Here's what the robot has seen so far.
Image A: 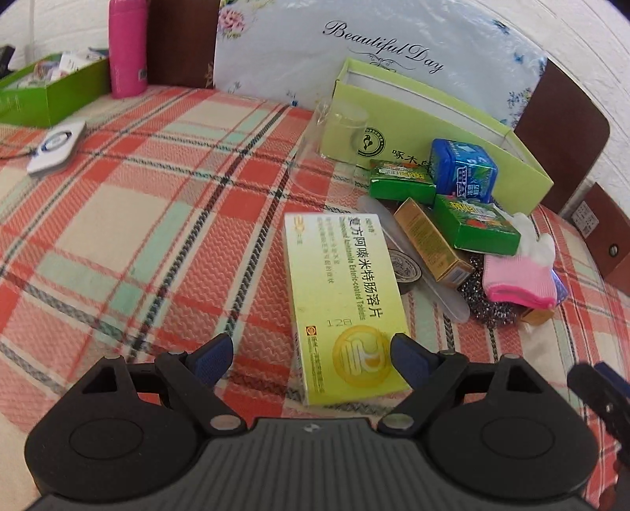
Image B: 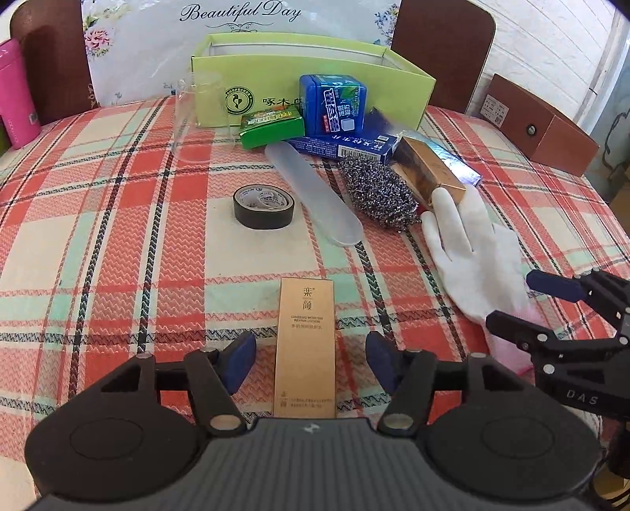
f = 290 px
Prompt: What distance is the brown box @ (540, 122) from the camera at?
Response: 35.5 cm

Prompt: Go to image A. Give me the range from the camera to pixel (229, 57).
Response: 34.4 cm

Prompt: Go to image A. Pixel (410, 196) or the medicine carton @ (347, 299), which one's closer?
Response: The medicine carton @ (347, 299)

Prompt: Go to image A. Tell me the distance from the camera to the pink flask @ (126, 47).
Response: 27.7 cm

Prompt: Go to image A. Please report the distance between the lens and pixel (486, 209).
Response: 22.0 cm

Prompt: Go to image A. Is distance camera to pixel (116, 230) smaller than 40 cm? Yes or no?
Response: Yes

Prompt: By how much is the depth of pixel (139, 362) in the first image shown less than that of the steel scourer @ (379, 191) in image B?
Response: 7.9 cm

